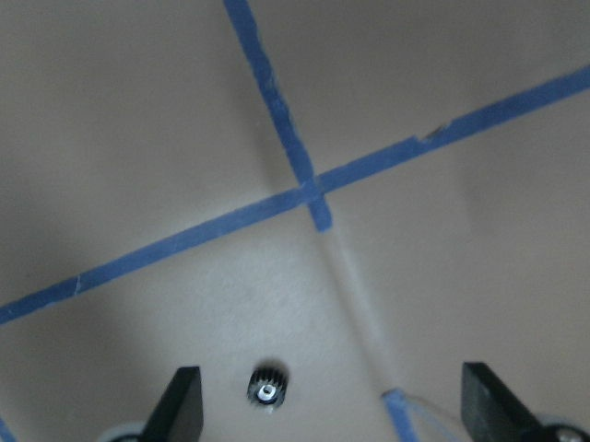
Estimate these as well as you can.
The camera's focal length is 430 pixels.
[request] Distance, please: fingertips to the small black toothed bearing gear.
[reply] 0.095 metres
